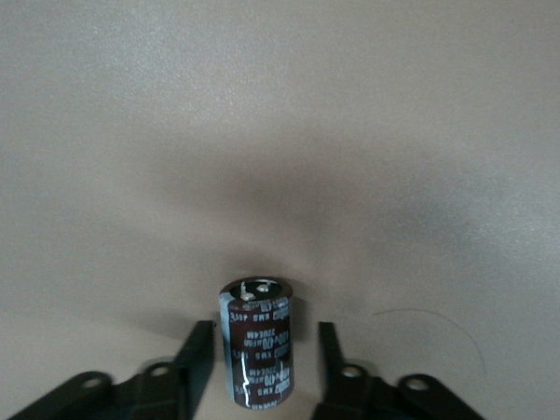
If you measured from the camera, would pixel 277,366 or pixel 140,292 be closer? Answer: Pixel 277,366
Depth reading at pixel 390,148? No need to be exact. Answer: 15 centimeters
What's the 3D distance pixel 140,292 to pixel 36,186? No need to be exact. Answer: 6 centimeters
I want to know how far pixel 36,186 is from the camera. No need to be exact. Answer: 15 centimeters
